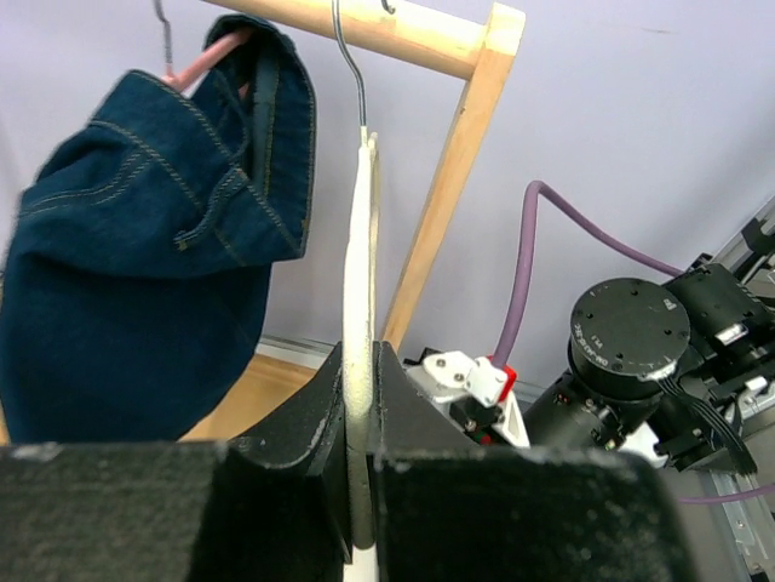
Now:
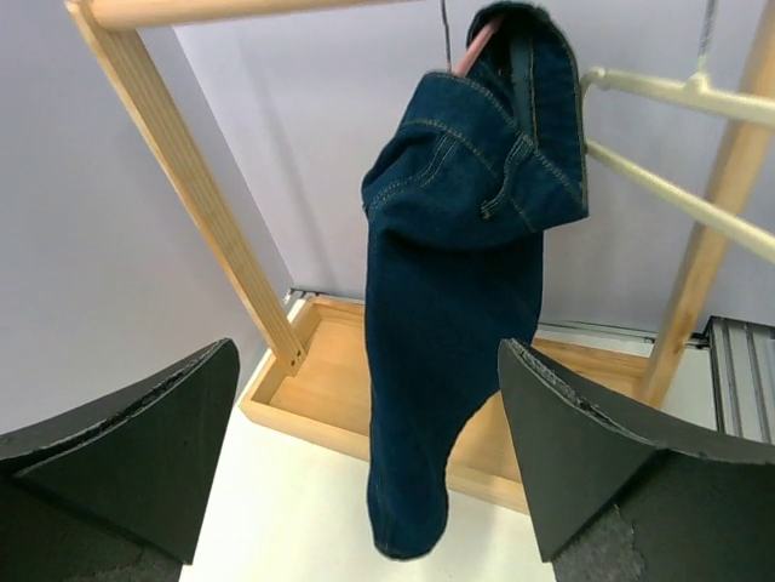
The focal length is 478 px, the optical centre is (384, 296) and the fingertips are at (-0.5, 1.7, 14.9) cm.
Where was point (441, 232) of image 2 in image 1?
[117, 260]
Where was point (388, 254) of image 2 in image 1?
[34, 281]
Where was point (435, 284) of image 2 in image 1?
[109, 317]
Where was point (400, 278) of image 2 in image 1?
[51, 310]
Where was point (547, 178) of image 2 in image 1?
[260, 216]
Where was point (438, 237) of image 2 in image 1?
[114, 265]
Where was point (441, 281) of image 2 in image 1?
[119, 314]
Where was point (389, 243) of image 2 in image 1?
[38, 266]
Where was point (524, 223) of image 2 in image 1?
[231, 258]
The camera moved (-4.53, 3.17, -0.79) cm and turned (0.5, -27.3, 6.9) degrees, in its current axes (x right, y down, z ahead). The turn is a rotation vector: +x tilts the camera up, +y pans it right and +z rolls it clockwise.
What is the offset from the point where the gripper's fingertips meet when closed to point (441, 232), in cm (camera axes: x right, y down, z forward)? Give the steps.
Match in image 1: (117, 260)
Lens distortion: small
Without the rotation = (117, 260) rotated by (-0.5, 27.3, -6.9) degrees = (366, 284)
Shift in x = 366 - 441 = -75 px
Pixels from centre = 366 - 384 = -18 px
Depth = (focal length · move right - pixels from centre · move ahead) / shift = (478 · (-4.53) - (-18) · (-0.79)) / (-75) = (-2165.34 - 14.22) / (-75) = -2179.56 / (-75) = 29.1 cm
Right of the camera = (x - centre x) · depth / focal length = (441 - 384) · 29.1 / 478 = 3.5 cm
Down from the camera = (y - centre y) · depth / focal length = (232 - 296) · 29.1 / 478 = -3.9 cm
From the fingertips = (right, down, depth) - fingertips = (3.5, -3.9, 29.1) - (-0.5, 1.7, 14.9) = (4.0, -5.6, 14.2) cm
Would closing now pinch that exact spot? no
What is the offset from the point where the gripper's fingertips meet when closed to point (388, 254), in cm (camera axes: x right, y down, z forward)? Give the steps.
Match in image 1: (34, 281)
Lens distortion: small
Without the rotation = (34, 281) rotated by (-0.5, 27.3, -6.9) degrees = (309, 310)
Shift in x = 309 - 388 = -79 px
Pixels from centre = 309 - 384 = -75 px
Depth = (focal length · move right - pixels from centre · move ahead) / shift = (478 · (-4.53) - (-75) · (-0.79)) / (-79) = (-2165.34 - 59.25) / (-79) = -2224.59 / (-79) = 28.2 cm
Right of the camera = (x - centre x) · depth / focal length = (388 - 384) · 28.2 / 478 = 0.2 cm
Down from the camera = (y - centre y) · depth / focal length = (254 - 296) · 28.2 / 478 = -2.5 cm
From the fingertips = (right, down, depth) - fingertips = (0.2, -2.5, 28.2) - (-0.5, 1.7, 14.9) = (0.7, -4.2, 13.3) cm
Would closing now pinch that exact spot? no
